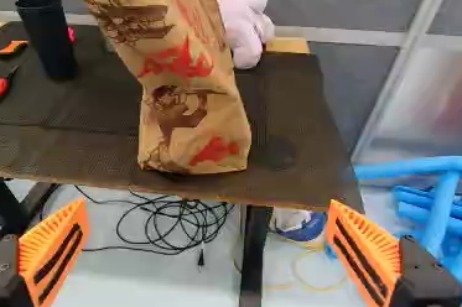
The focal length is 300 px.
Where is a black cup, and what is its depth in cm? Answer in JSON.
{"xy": [41, 11], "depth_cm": 59.4}
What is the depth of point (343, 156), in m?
0.53
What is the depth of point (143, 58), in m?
0.34
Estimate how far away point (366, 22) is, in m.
0.90
